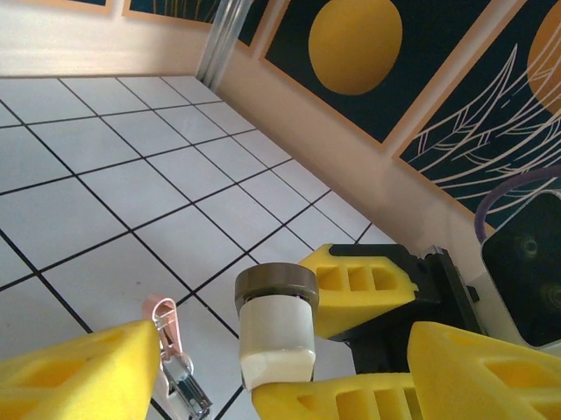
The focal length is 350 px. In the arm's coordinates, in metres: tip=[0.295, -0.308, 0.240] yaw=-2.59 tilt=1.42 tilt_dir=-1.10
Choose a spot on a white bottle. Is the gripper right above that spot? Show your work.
White bottle: at (275, 327)
Where the gripper would land: (284, 338)
Gap right in the picture ≈ -0.004 m
Gap up in the picture ≈ 0.001 m
Picture right, in the arm's axes = (cos(yaw), sin(yaw)) = (cos(-2.59), sin(-2.59)) = (-0.852, -0.524)
Picture up, in the arm's axes = (-sin(yaw), cos(yaw)) = (0.524, -0.852)
Move = gap right × picture right + gap up × picture up = -0.004 × (-0.852, -0.524) + 0.001 × (0.524, -0.852) = (0.004, 0.001) m
New position = tip + move = (0.295, -0.308) + (0.004, 0.001) = (0.299, -0.307) m
Distance to move = √(0.004² + 0.001²) = 0.004 m
Lined up (within 0.02 m)? 0.004 < 0.02, so yes
